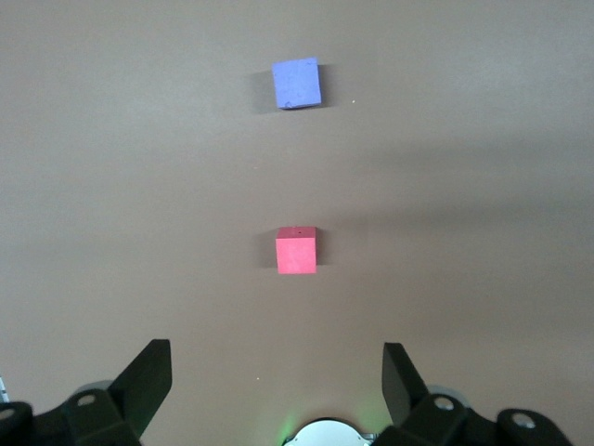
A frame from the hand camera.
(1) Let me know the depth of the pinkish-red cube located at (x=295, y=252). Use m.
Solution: Around 0.559 m.
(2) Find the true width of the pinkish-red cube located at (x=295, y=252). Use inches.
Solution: Around 2.5 in.
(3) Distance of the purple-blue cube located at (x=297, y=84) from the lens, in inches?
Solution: Around 19.2 in.
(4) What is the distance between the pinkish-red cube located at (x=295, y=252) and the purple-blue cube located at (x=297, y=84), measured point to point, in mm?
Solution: Around 244 mm.
